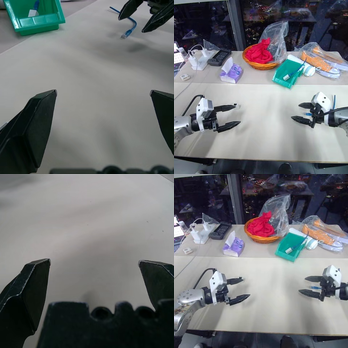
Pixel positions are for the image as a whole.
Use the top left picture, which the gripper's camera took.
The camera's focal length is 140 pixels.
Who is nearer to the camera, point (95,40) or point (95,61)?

point (95,61)

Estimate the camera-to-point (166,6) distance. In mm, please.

~233 millimeters

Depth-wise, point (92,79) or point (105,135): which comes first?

point (105,135)

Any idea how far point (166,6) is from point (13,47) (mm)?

~316 millimeters

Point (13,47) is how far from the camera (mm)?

~324 millimeters

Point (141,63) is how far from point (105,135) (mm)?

~174 millimeters

